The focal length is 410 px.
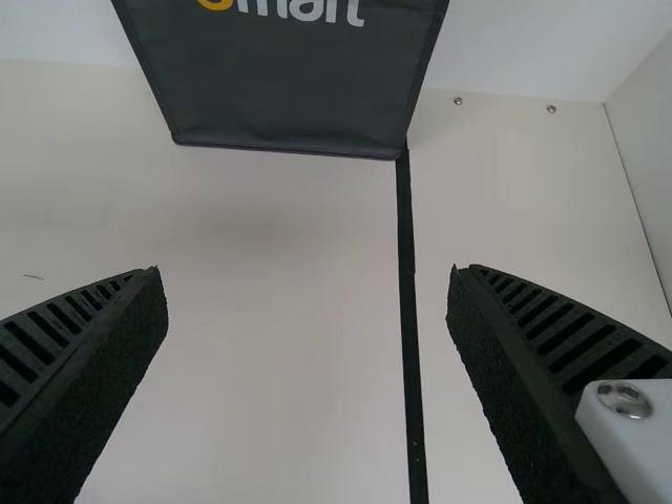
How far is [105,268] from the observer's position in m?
0.449

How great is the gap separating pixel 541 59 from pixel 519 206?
0.679ft

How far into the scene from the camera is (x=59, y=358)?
7.6 centimetres

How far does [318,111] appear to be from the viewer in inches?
18.71

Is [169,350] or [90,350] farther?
[169,350]

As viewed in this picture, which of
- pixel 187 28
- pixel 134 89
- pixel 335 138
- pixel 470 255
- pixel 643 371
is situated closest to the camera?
pixel 643 371

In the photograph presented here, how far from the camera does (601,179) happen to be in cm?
54.5

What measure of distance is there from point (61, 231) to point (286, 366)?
0.299 meters

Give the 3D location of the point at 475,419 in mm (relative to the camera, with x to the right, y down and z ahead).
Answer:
(137, 166, 405)

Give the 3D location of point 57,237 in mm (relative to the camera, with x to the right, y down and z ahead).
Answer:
(-315, -15, 459)

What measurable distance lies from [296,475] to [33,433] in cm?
36.0

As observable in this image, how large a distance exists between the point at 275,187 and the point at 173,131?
146mm

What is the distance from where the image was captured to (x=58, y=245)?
1.495 ft

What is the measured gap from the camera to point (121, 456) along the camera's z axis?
372mm

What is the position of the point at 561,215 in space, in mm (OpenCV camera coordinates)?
(282, -45, 516)

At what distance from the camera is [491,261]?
1.577 ft

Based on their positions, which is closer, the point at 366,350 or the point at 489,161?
the point at 366,350

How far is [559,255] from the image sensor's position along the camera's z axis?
1.611 feet

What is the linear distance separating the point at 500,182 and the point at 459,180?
0.054m

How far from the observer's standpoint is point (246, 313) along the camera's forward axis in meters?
0.436

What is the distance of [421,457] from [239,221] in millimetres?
316

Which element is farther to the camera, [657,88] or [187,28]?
[657,88]

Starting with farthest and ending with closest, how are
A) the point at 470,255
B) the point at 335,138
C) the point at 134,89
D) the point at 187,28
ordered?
the point at 134,89
the point at 335,138
the point at 470,255
the point at 187,28
